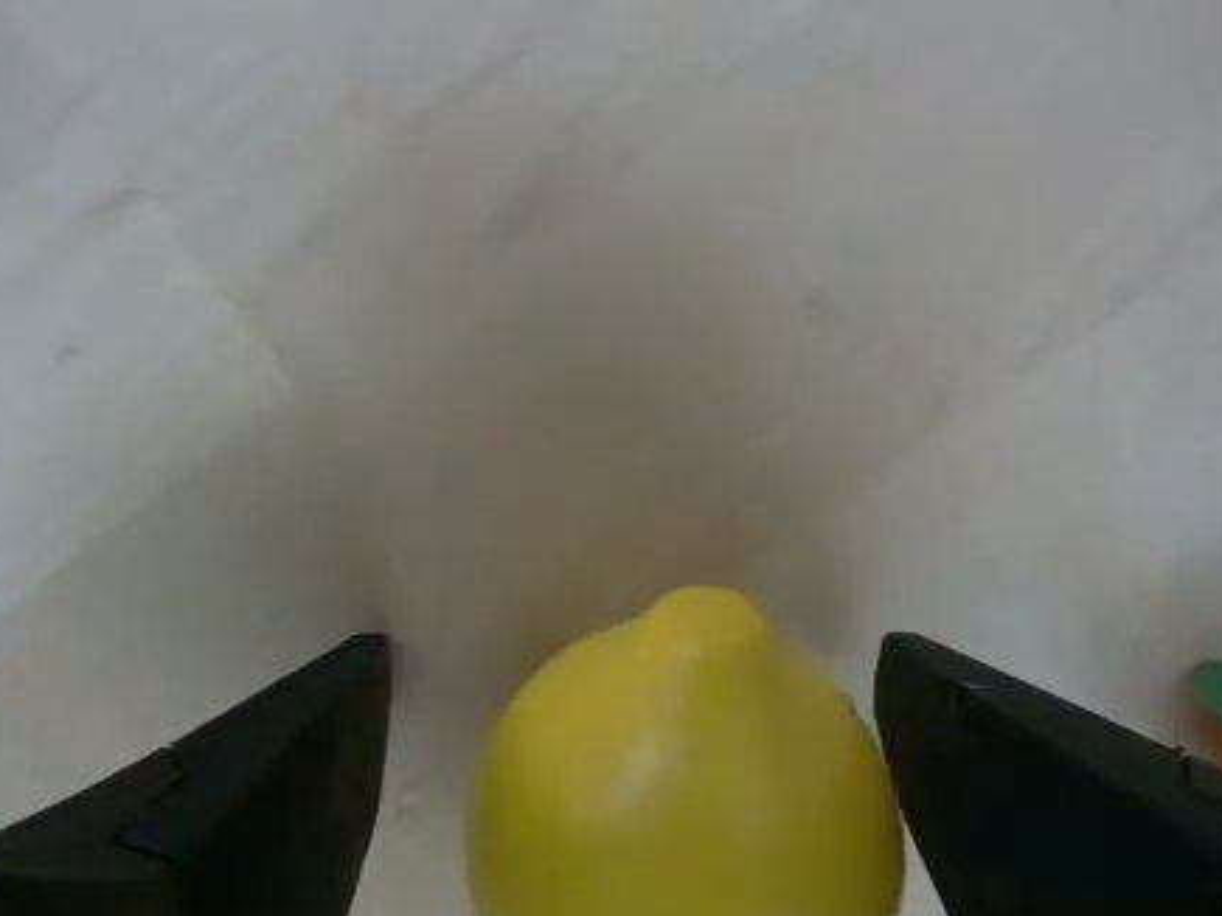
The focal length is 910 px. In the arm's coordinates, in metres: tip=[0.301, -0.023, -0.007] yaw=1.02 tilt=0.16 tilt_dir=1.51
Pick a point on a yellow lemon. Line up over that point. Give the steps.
Yellow lemon: at (689, 802)
Spot straight below the gripper: (612, 672)
Offset right in the picture ≈ 0.002 m
Offset up in the picture ≈ -0.003 m
Picture right, in the arm's axes = (cos(yaw), sin(yaw)) = (cos(1.02), sin(1.02)) = (0.523, 0.852)
Picture up, in the arm's axes = (-sin(yaw), cos(yaw)) = (-0.852, 0.523)
Move = offset right × picture right + offset up × picture up = 0.002 × (0.523, 0.852) + (-0.003) × (-0.852, 0.523) = (0.004, 0.000) m
New position = tip + move = (0.301, -0.023) + (0.004, 0.000) = (0.305, -0.023) m
Distance to move = √(0.004² + 0.000²) = 0.004 m
Lined up to begin with (within 0.02 m)? 0.004 < 0.02, so yes
